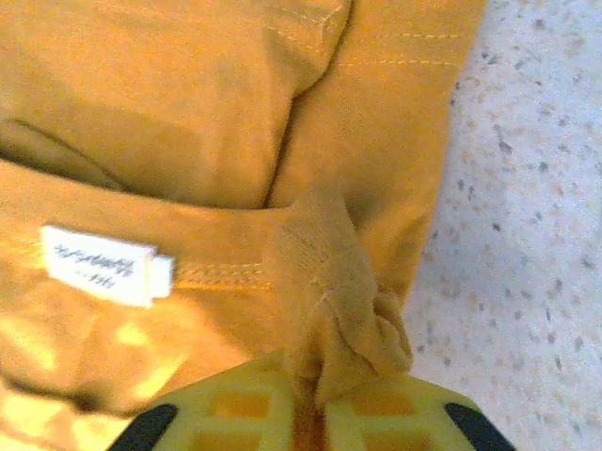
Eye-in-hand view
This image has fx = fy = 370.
Question: Okay, the spot at column 257, row 429 versus the small white label @ column 103, row 265: which one's closer to the camera?
Answer: The spot at column 257, row 429

Question: Can you tell how much farther the camera is from the spot at column 147, row 59 than from the spot at column 137, row 227?
Answer: 2.2cm

Question: hey which is further back, the spot at column 390, row 224 or the spot at column 356, row 295
Answer: The spot at column 390, row 224

Question: The spot at column 427, row 128 is it farther from camera than the spot at column 95, row 76? (Y/N)
Answer: N

Question: If you stretched a string from the spot at column 257, row 429 straight to the small white label @ column 103, row 265, how long would it be?
Answer: 6.6cm

Question: How far are the spot at column 390, row 224 and the spot at column 95, row 76 from each other?
Answer: 11.3cm

Question: The spot at column 137, row 227 is how far from the spot at column 427, row 128?
Answer: 8.1cm

